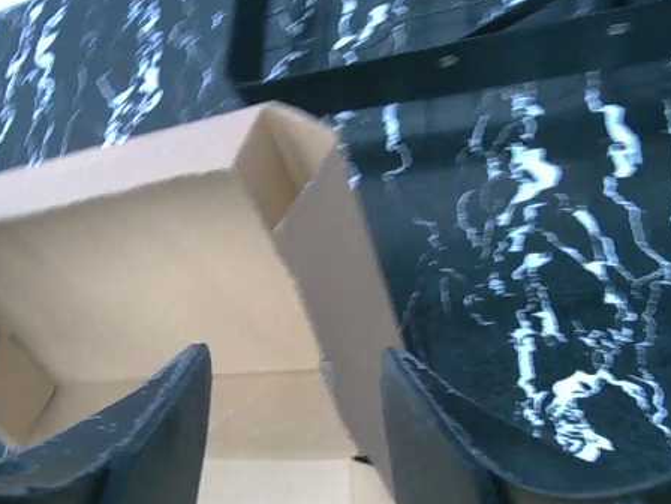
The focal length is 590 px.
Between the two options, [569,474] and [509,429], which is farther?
[509,429]

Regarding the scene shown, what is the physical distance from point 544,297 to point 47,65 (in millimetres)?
549

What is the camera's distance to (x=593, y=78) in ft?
1.299

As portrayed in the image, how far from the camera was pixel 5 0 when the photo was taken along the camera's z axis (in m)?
0.691

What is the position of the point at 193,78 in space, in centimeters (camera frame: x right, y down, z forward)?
(-12.7, -15.4, 52.6)

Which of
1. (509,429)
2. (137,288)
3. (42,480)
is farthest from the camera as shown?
(137,288)

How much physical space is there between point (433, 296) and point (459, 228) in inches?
1.89

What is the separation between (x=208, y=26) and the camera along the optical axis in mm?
545

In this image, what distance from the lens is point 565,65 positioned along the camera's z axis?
0.373 meters

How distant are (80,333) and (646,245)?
1.207ft

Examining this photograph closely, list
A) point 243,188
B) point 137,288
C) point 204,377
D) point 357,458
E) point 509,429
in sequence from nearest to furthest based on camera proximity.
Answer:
point 509,429 → point 204,377 → point 243,188 → point 357,458 → point 137,288

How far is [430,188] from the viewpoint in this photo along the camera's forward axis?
0.405 meters

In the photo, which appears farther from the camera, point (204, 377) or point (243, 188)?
point (243, 188)

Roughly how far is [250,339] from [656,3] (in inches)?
11.67

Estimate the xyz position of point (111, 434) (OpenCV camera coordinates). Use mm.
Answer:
(-34, 28, 86)

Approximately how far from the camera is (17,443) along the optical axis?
0.411 m

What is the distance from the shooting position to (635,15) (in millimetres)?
334

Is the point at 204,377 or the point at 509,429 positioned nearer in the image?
the point at 509,429

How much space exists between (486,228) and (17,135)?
0.480 meters

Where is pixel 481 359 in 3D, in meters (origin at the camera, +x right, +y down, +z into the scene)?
(0.086, 0.064, 0.350)

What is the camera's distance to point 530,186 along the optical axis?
0.382 meters

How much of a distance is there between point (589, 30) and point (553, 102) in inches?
2.38

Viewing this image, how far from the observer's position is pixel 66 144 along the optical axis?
1.813ft
